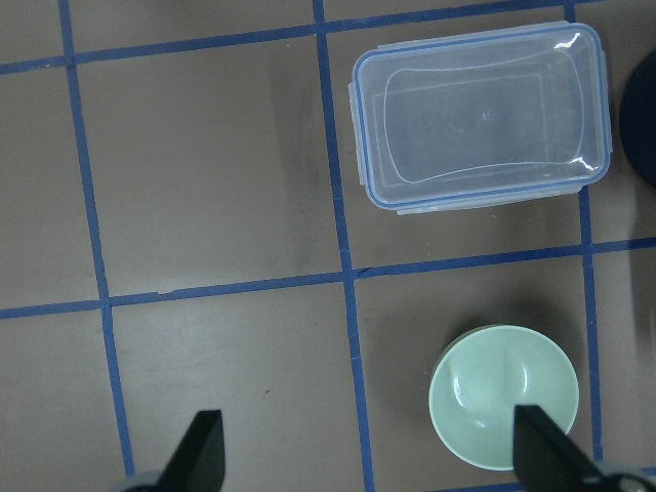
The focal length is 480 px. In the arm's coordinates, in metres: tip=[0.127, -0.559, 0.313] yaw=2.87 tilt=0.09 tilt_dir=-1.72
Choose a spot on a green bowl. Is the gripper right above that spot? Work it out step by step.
Green bowl: at (497, 368)
Where the gripper would land: (346, 295)
Error right in the picture ≈ 0.150 m
Error up in the picture ≈ -0.075 m
Picture right, in the arm's axes = (cos(yaw), sin(yaw)) = (cos(2.87), sin(2.87)) = (-0.963, 0.268)
Picture up, in the arm's axes = (-sin(yaw), cos(yaw)) = (-0.268, -0.963)
Move = error right · picture right + error up · picture up = 0.150 · (-0.963, 0.268) + (-0.075) · (-0.268, -0.963) = (-0.124, 0.112) m
New position = tip + move = (0.127, -0.559) + (-0.124, 0.112) = (0.003, -0.447) m
Distance to move = √((-0.124)² + 0.112²) = 0.167 m
Lined up (within 0.02 m)? 0.167 ≥ 0.02, so no
